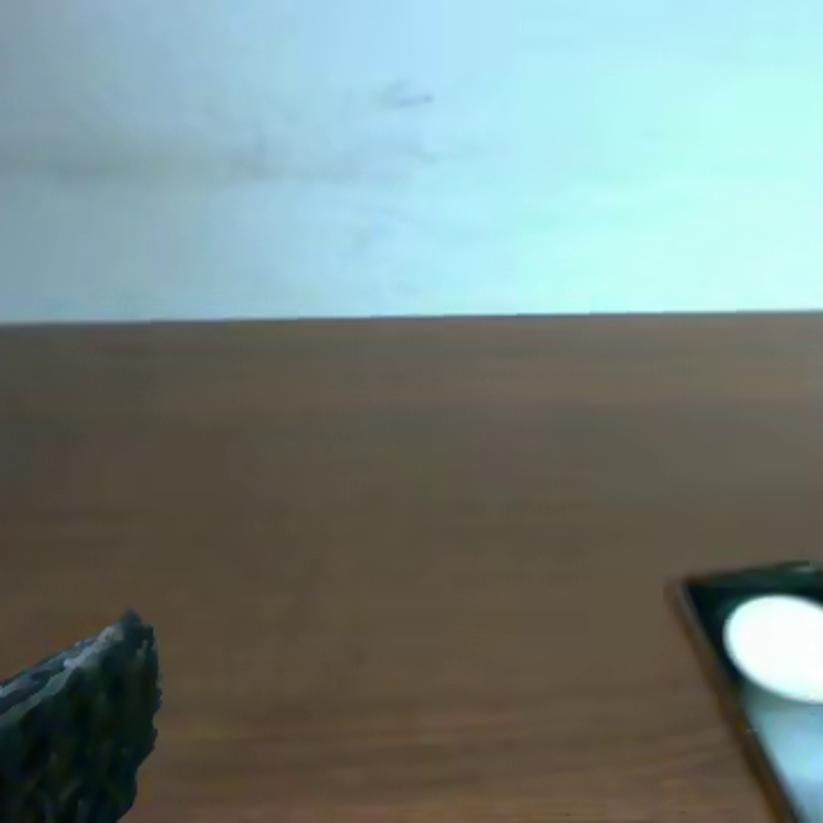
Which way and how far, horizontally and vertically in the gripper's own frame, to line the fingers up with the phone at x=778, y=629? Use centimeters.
11.3 centimeters to the right and 15.4 centimeters down
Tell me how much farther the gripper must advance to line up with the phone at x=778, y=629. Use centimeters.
Approx. 17.7 centimeters
